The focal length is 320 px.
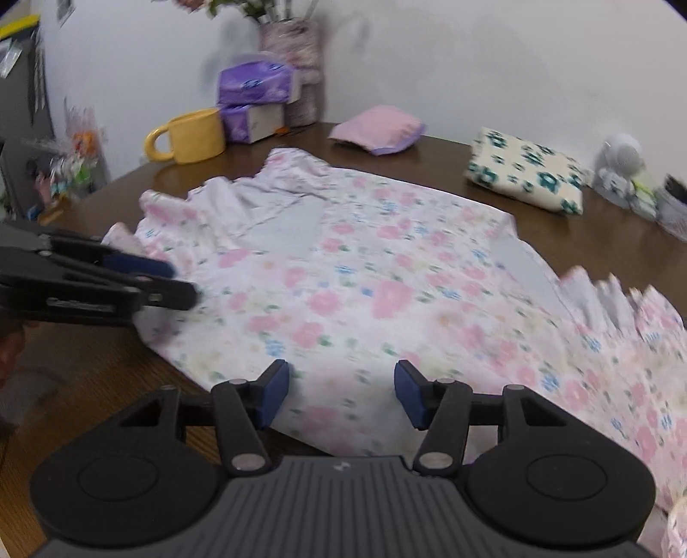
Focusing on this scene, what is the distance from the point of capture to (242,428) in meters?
0.068

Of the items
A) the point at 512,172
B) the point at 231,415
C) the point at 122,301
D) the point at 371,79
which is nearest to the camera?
the point at 231,415

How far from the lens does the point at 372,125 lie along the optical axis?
0.468 meters

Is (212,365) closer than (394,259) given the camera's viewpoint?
Yes

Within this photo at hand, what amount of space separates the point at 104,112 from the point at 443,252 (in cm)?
171.5

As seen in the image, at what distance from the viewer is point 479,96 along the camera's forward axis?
0.498 meters

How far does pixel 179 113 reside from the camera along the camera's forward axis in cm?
86.4

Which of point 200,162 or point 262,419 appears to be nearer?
point 262,419

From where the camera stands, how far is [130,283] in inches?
5.83

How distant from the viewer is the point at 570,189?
0.313m

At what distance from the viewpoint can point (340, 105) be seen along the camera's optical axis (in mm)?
644

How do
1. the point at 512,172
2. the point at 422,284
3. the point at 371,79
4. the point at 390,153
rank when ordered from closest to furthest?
1. the point at 422,284
2. the point at 512,172
3. the point at 390,153
4. the point at 371,79

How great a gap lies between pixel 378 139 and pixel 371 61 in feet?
0.866

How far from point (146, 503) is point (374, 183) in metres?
0.319

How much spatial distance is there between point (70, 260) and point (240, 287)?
11.5 centimetres

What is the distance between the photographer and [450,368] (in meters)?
0.168

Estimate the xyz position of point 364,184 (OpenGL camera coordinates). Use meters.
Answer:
(0.021, 0.107, -0.317)

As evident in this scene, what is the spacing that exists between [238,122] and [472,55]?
0.456m

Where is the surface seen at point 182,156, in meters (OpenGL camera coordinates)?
(-0.269, 0.222, -0.453)

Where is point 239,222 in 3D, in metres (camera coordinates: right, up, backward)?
(-0.096, 0.061, -0.280)

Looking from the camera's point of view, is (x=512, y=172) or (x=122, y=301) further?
(x=512, y=172)

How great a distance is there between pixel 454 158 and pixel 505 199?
0.151 metres

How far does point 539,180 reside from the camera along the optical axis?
0.325 meters
